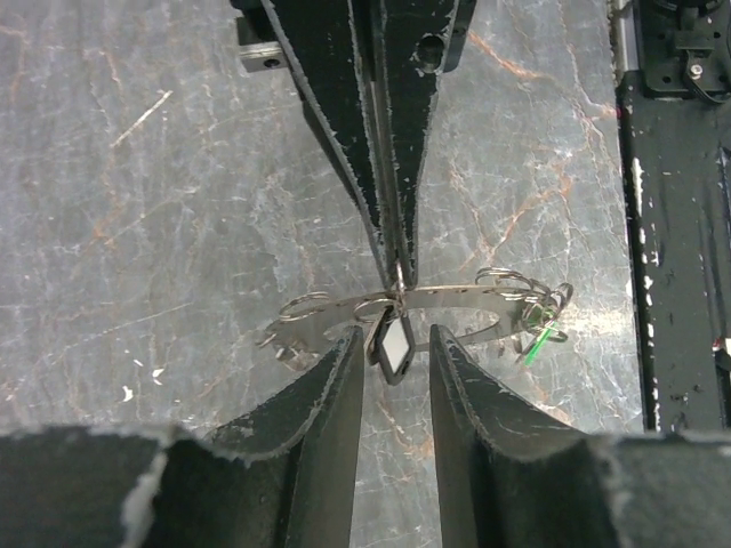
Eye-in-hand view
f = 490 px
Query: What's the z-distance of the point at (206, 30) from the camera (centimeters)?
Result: 45.1 cm from the camera.
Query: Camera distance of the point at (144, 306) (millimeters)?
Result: 379 mm or so.
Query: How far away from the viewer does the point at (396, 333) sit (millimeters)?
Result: 179 mm from the camera.
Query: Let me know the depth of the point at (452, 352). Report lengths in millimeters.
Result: Estimated at 117 mm.
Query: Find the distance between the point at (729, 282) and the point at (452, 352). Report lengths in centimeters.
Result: Estimated: 29.6 cm.
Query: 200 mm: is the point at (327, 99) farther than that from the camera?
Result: no
